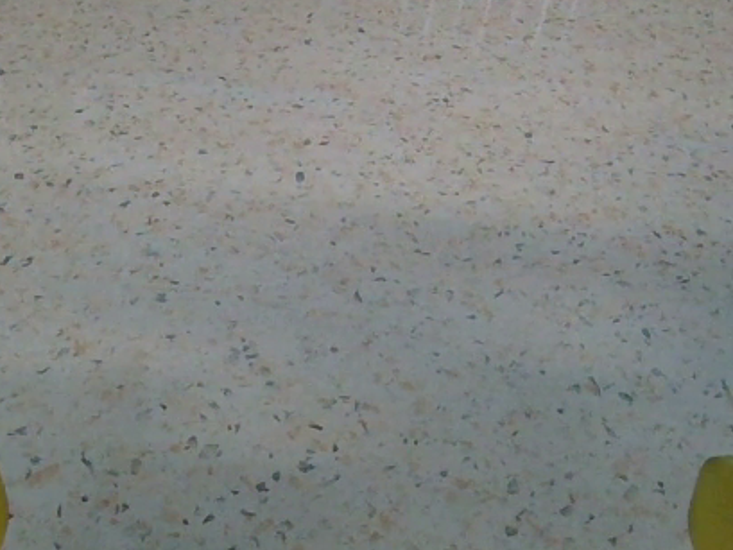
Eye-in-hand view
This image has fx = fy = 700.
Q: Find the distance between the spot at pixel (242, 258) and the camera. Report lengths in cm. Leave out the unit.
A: 22.4
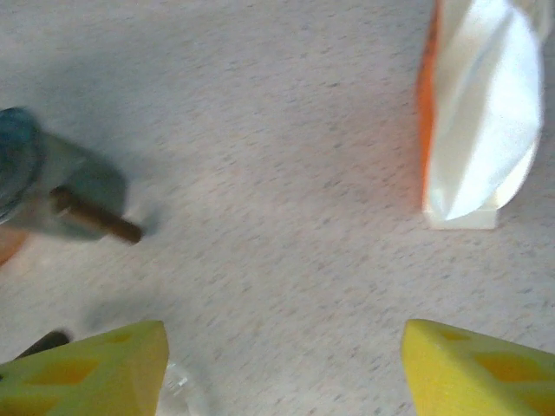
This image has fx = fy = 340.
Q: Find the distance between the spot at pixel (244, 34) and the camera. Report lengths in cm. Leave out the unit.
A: 35.1
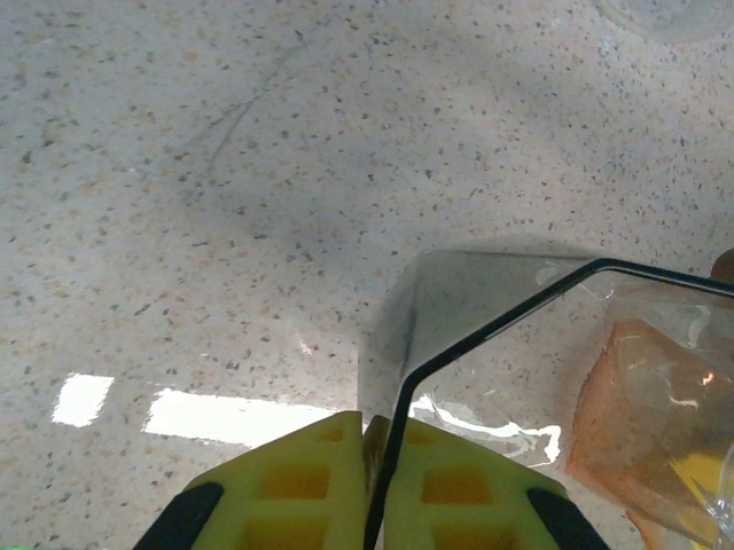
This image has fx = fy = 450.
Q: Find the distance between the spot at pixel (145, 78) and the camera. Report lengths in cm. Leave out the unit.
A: 16.9
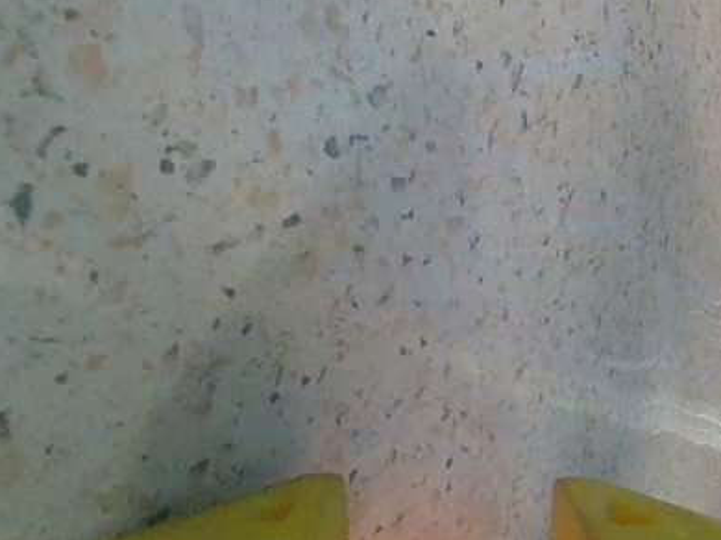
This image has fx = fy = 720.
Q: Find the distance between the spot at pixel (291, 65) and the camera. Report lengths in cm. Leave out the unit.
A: 8.6
